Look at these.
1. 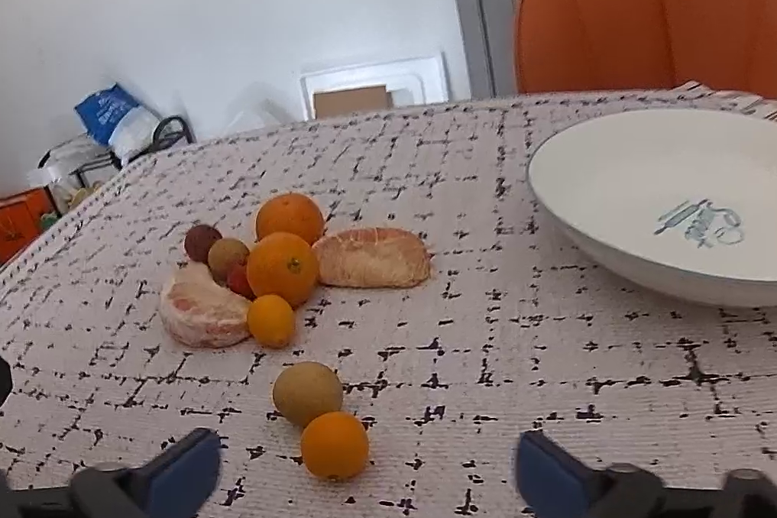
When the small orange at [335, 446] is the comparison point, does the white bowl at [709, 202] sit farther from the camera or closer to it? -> farther
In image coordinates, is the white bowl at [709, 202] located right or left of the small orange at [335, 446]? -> right
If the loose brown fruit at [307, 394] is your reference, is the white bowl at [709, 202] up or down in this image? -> up
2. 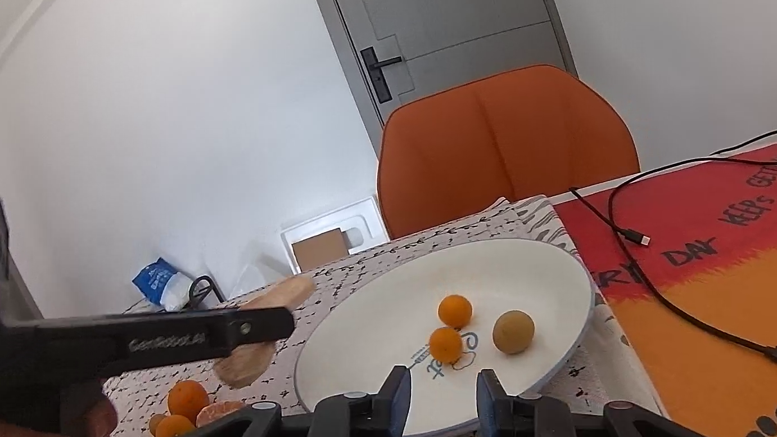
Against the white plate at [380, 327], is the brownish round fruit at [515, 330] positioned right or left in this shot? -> right
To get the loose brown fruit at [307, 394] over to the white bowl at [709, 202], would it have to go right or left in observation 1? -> right
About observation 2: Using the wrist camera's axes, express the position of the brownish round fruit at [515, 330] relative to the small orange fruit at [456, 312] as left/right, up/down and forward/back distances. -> right by 3.5 cm / down by 0.7 cm / back by 4.7 cm
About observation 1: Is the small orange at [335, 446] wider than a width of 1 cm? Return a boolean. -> true
